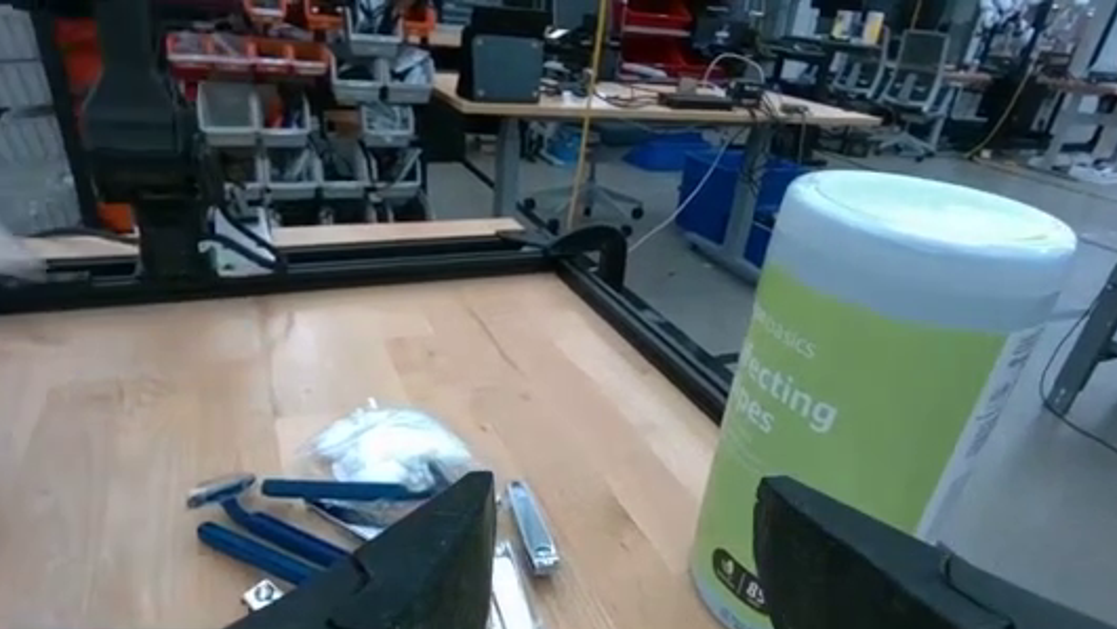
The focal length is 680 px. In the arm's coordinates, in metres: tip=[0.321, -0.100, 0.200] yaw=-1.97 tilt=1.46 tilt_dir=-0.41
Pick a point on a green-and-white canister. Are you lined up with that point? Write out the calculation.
Green-and-white canister: at (888, 400)
Where the gripper would land, going straight down: below the image
Gap right in the image ≈ 0.116 m
Gap up in the image ≈ 0.130 m
Image right, in the arm's axes = (cos(yaw), sin(yaw)) = (cos(-1.97), sin(-1.97)) = (-0.389, -0.921)
Image up, in the arm's axes = (-sin(yaw), cos(yaw)) = (0.921, -0.389)
Move = gap right × image right + gap up × image up = 0.116 × (-0.389, -0.921) + 0.130 × (0.921, -0.389) = (0.075, -0.157) m
New position = tip + move = (0.321, -0.100) + (0.075, -0.157) = (0.396, -0.257) m
Distance to move = √(0.075² + (-0.157)²) = 0.174 m
Lined up (within 0.02 m)? 0.174 ≥ 0.02, so no
